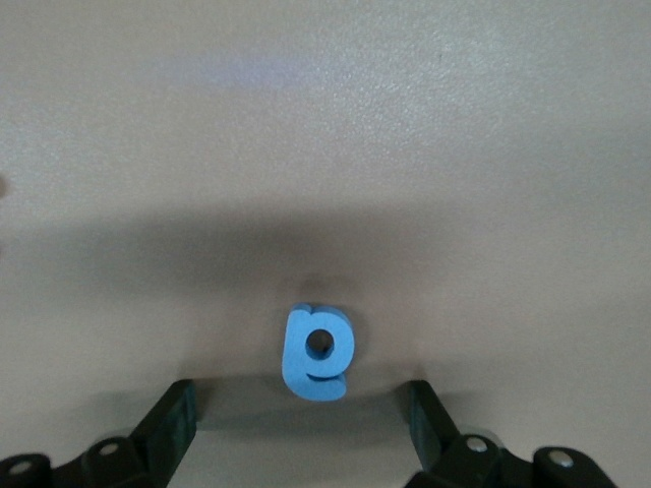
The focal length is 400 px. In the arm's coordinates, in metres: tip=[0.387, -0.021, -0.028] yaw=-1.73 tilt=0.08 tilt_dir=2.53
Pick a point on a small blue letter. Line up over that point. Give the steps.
Small blue letter: at (312, 373)
Going straight down, the gripper lands at: (302, 388)
Gap right in the picture ≈ 0.007 m
Gap up in the picture ≈ 0.021 m
Picture right, in the arm's axes = (cos(yaw), sin(yaw)) = (cos(-1.73), sin(-1.73)) = (-0.159, -0.987)
Picture up, in the arm's axes = (-sin(yaw), cos(yaw)) = (0.987, -0.159)
Move = gap right · picture right + gap up · picture up = 0.007 · (-0.159, -0.987) + 0.021 · (0.987, -0.159) = (0.020, -0.010) m
Target = tip + move = (0.387, -0.021) + (0.020, -0.010) = (0.407, -0.031) m
Length of the move = √(0.020² + (-0.010)²) = 0.022 m
Already lined up (within 0.02 m)? 0.022 ≥ 0.02, so no
